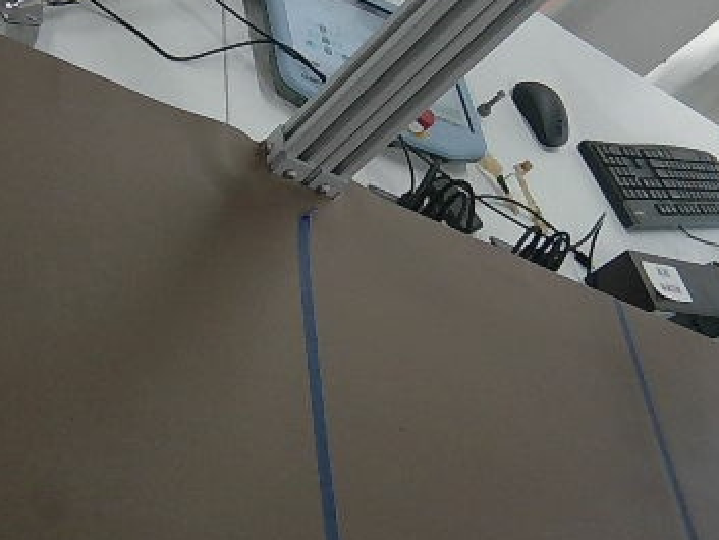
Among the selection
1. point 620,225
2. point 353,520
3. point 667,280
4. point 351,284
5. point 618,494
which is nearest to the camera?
point 353,520

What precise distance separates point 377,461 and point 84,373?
0.210 m

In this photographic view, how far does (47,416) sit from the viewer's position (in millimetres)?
492

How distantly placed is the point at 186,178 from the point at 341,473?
226mm

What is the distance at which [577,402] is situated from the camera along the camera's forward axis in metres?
0.824

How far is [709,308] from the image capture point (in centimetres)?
119.7

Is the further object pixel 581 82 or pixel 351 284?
pixel 581 82

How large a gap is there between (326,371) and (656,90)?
127.0 centimetres

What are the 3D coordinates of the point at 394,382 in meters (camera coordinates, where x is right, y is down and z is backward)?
(0.024, 0.080, -0.683)

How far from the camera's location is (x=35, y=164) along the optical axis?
571 mm

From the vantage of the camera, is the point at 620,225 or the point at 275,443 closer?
the point at 275,443

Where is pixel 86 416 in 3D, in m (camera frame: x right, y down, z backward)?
(-0.147, 0.079, -0.507)

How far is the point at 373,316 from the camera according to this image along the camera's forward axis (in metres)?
0.705

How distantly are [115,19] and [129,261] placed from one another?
0.365 metres

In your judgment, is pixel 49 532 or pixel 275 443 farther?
pixel 275 443

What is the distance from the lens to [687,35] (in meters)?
2.447

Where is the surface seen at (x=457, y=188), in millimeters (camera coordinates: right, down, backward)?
(97, -81, -942)

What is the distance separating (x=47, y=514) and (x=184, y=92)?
49.2cm

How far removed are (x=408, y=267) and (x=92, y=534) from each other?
36.4cm

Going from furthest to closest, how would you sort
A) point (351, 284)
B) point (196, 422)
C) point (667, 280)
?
point (667, 280), point (351, 284), point (196, 422)

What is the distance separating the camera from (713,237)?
1506 millimetres

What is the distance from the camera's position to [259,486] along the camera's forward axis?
0.558 m

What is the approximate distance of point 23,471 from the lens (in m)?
0.468
